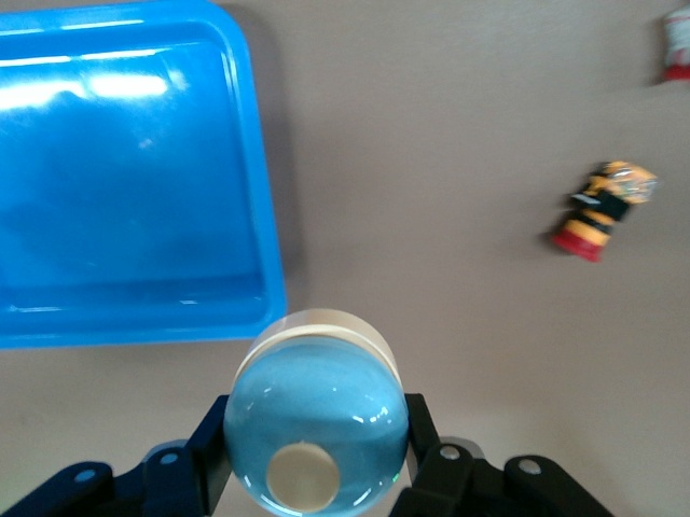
Query: Which is further into the scene, the bell seen at (318, 420) or the tray seen at (130, 195)?
Result: tray
Query: whats closer to the camera the surface at (257, 466) or the red push button seen at (599, 210)
Result: surface at (257, 466)
Query: the surface at (238, 490) or the surface at (508, 180) nearer to camera
Result: surface at (508, 180)
Query: What's the distance from my viewpoint to the surface at (446, 305) (cm)?
Result: 38.8
Query: Which of the surface at (430, 245) and the surface at (202, 367) is at the greater distance from the camera?
Result: surface at (202, 367)
